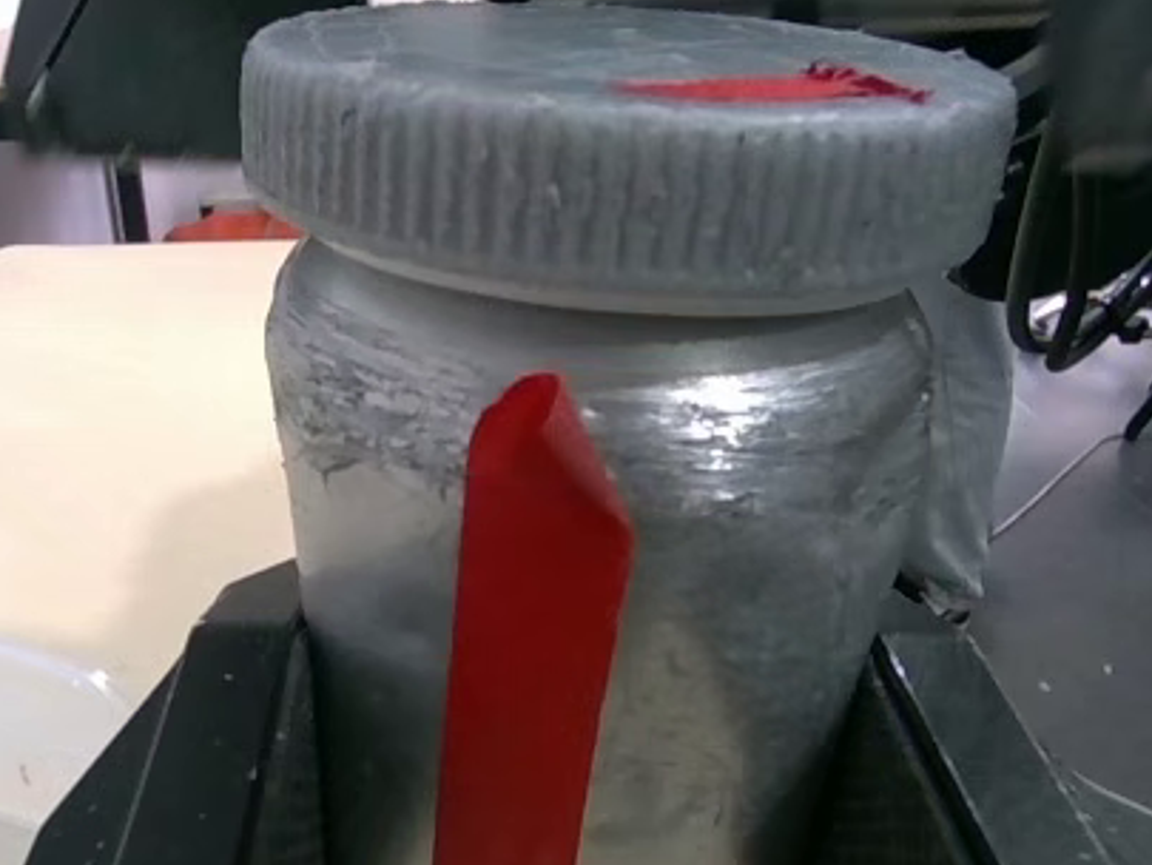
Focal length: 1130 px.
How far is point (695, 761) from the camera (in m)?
0.07
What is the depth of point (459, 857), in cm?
7.1
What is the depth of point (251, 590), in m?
0.08
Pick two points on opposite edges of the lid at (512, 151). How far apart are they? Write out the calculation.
True size ≈ 4.4 cm
Endpoints: (243, 134), (996, 184)
Size in the image = √((996 - 243)² + (184 - 134)²) = 755 px
